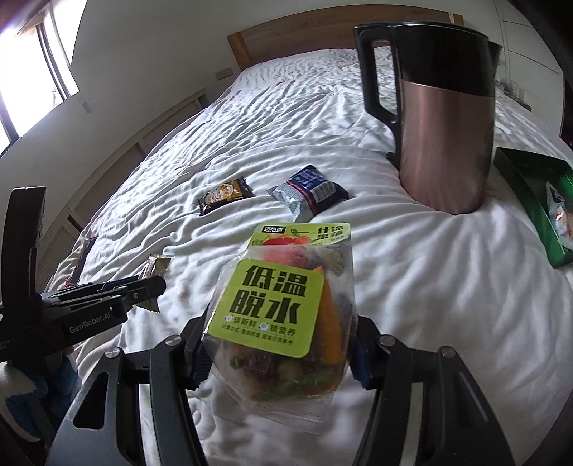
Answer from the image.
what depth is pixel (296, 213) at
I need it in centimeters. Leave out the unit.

25.9

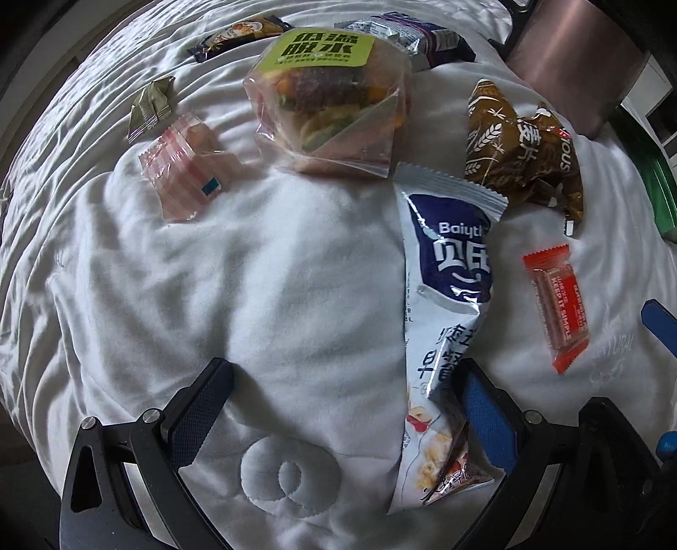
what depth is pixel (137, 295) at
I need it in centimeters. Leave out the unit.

10.6

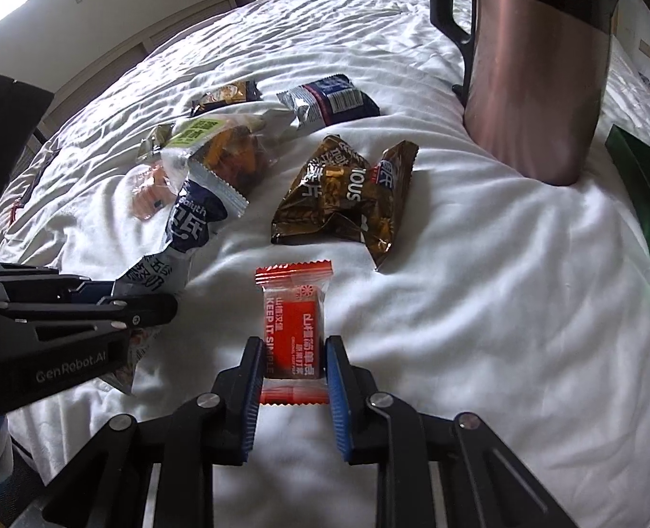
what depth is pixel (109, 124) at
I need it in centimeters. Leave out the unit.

33.3

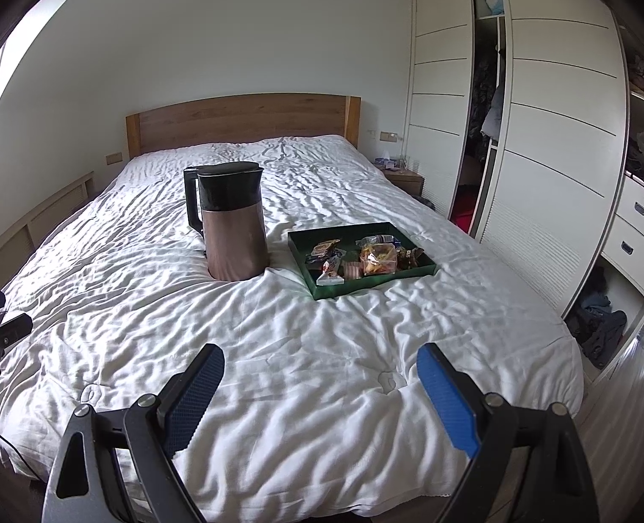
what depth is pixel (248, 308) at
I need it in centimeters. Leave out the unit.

43.8

